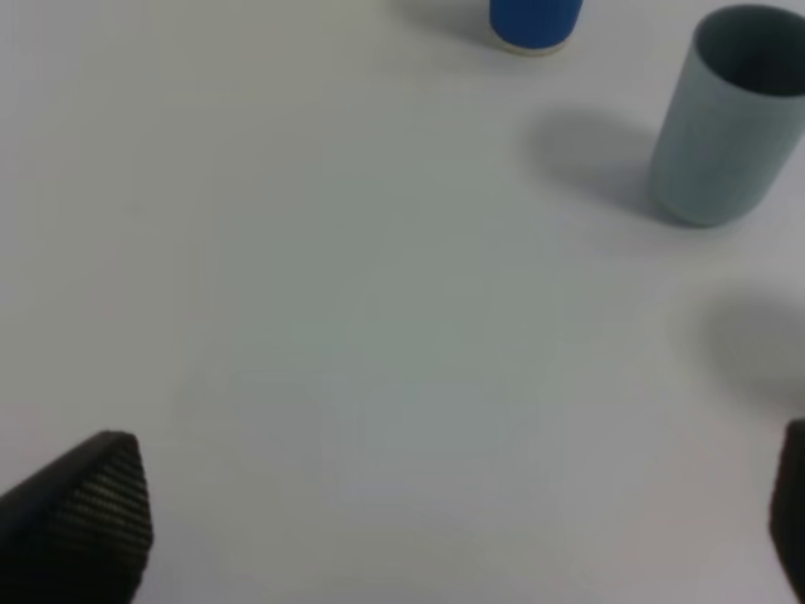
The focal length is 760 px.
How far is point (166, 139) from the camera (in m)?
0.430
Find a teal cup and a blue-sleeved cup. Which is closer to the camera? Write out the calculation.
Teal cup: at (733, 126), depth: about 33.3 cm
Blue-sleeved cup: at (535, 28), depth: about 44.2 cm
Comparison: 33.3 < 44.2
Answer: teal cup
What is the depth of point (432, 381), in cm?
34.3
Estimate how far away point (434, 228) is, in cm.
39.7
